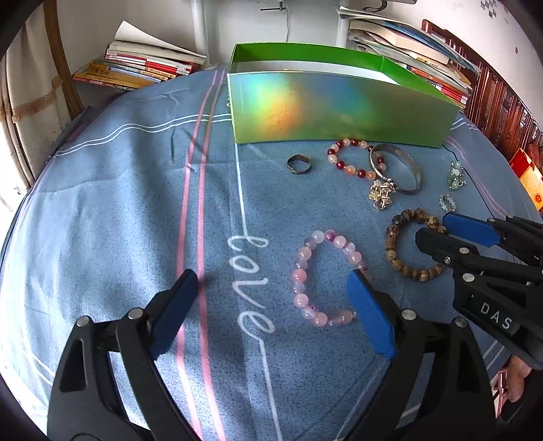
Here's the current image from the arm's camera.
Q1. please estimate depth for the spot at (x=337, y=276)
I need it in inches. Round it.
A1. Its depth is about 5in.

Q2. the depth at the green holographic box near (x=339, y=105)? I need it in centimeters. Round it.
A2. That's 16cm.

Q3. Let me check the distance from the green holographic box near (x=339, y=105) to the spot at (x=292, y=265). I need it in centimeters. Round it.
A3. ~14cm

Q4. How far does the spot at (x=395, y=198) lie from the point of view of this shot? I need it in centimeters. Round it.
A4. It's roughly 16cm from the lens.

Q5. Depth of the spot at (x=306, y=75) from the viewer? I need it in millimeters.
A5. It's about 140mm away.

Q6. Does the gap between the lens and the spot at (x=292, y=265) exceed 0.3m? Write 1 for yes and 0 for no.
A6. 0

